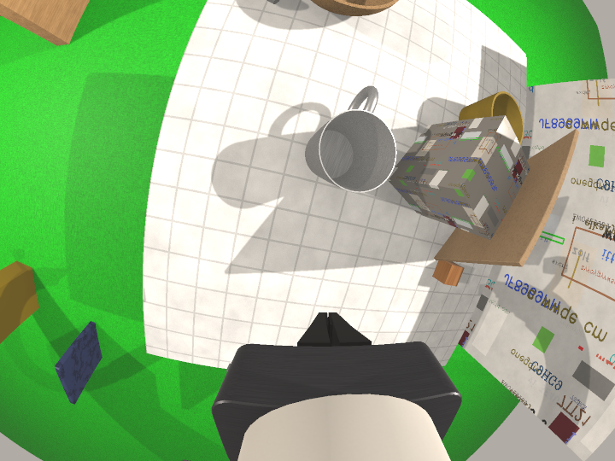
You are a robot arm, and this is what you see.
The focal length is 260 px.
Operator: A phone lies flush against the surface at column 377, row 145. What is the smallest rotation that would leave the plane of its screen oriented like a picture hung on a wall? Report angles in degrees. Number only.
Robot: 4
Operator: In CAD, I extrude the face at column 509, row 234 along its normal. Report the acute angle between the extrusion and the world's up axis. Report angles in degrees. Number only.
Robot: 60
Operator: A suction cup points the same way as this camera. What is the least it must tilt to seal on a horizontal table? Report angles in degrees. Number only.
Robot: 19
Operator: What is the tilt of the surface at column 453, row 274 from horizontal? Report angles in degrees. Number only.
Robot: 1
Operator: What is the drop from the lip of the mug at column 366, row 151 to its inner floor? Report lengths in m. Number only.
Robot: 0.086
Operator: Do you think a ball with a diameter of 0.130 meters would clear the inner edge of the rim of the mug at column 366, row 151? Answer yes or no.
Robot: No
